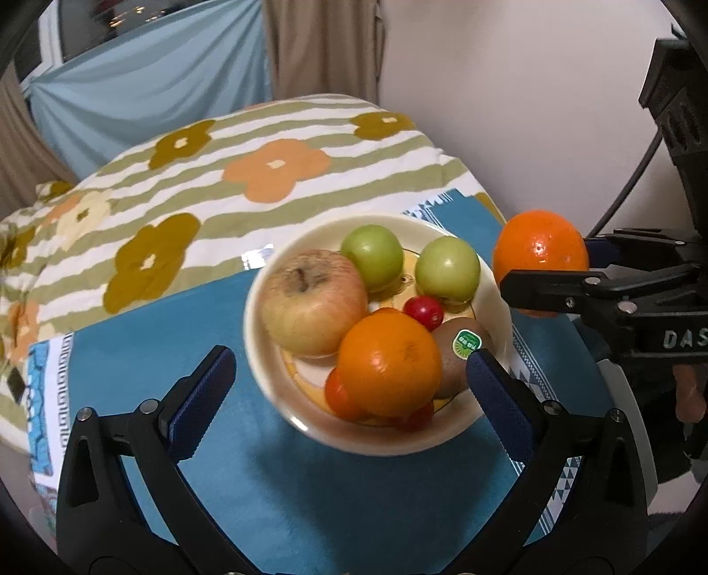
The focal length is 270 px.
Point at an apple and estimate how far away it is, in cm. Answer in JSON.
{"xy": [313, 298], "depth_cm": 15.4}
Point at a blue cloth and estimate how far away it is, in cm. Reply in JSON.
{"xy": [195, 64], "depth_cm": 84.4}
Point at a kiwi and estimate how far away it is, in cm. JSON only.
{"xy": [458, 336], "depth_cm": 16.6}
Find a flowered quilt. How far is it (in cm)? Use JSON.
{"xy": [168, 218], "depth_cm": 54.5}
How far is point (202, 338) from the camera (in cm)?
20.6
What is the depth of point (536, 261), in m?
0.107
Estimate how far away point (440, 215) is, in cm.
29.2
